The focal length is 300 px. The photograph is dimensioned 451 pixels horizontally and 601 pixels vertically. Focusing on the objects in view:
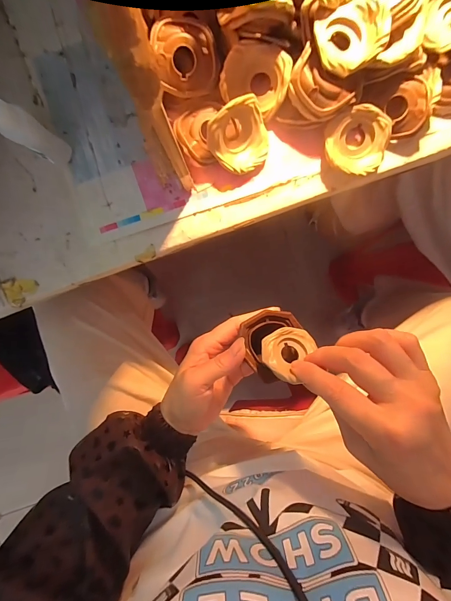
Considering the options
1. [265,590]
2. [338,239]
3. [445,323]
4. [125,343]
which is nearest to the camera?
[265,590]

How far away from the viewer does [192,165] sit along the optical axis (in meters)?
0.251

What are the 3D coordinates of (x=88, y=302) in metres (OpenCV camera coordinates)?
(-0.154, 0.003, 0.341)

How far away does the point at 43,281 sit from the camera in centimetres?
25.2

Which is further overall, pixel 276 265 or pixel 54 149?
pixel 276 265

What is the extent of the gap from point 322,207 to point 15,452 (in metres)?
1.332

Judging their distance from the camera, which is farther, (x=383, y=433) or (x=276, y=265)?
(x=276, y=265)

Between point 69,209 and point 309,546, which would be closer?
point 309,546

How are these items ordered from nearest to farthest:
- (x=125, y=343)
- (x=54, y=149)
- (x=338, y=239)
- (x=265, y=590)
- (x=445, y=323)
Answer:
(x=265, y=590), (x=54, y=149), (x=125, y=343), (x=445, y=323), (x=338, y=239)

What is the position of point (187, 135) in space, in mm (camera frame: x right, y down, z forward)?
(-30, -130, 238)

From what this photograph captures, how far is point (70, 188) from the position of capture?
25.4 cm

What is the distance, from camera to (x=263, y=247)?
3.148 ft

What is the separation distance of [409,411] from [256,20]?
27.2 cm

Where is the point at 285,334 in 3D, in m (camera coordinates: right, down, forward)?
(0.052, 0.029, 0.261)

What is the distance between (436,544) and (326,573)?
0.312 ft

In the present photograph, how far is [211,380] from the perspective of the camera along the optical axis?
25.9cm

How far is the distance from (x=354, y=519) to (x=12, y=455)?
1.255 metres

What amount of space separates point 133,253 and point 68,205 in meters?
0.067

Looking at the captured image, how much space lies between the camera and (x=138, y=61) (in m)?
0.115

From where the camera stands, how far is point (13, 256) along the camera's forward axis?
24.9 centimetres

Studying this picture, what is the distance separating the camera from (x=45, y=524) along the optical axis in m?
0.267

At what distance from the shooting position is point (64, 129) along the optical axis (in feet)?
0.825

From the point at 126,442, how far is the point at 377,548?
195 millimetres
